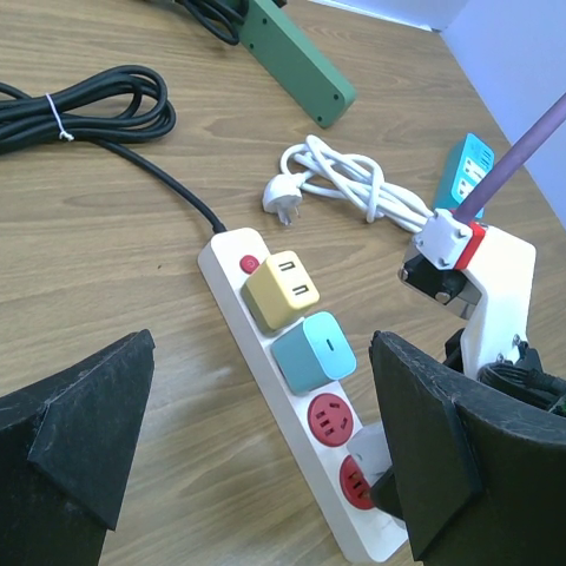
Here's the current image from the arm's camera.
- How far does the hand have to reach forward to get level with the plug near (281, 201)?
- 22.9 centimetres.
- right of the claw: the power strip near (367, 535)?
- Yes.
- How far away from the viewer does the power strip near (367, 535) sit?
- 29.5 centimetres.
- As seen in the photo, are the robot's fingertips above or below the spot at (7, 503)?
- Above.
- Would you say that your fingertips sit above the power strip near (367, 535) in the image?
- Yes.
